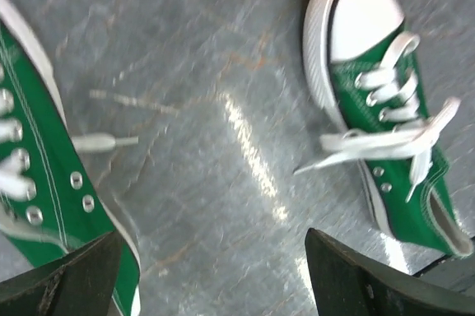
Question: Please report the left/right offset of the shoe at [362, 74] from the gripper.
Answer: 112 mm to the right

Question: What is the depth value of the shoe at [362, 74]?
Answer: 241 mm

